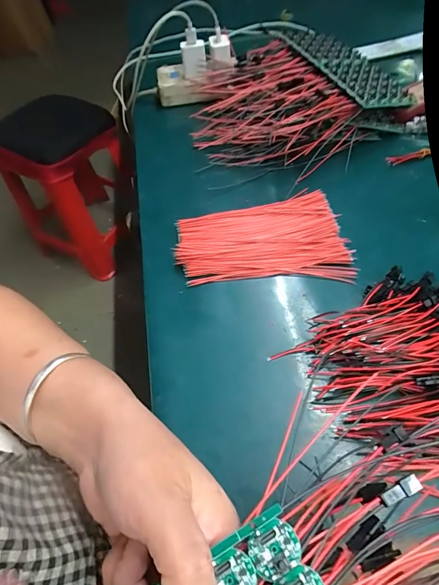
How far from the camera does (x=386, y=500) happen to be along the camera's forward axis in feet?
0.532

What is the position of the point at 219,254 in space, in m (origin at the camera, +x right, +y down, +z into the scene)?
(0.000, -0.041, 0.382)

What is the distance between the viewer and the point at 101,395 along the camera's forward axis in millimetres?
219

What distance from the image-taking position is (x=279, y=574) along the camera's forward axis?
0.147 metres

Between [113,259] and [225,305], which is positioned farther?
[113,259]

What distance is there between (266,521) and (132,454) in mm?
69

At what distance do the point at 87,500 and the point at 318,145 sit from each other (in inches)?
18.25

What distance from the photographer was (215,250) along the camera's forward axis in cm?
38.4

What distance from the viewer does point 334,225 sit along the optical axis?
0.399 m

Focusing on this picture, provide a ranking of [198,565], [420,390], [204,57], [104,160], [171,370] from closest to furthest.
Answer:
[198,565], [420,390], [171,370], [204,57], [104,160]

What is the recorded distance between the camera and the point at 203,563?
13.8 centimetres

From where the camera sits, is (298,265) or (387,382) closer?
(387,382)

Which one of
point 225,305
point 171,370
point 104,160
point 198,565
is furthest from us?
point 104,160

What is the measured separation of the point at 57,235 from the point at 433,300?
125.1cm

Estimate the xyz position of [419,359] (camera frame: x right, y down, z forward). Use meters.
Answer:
(0.160, 0.054, 0.284)

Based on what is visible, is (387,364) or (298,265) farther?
(298,265)

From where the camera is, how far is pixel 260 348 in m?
0.328

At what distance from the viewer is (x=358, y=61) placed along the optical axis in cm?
54.9

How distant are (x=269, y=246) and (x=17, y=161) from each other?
97.2 centimetres

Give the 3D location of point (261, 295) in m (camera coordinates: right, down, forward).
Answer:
(0.043, 0.003, 0.363)

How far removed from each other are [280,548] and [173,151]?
50.5 cm

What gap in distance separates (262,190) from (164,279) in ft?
0.607

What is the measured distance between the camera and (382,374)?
287 millimetres
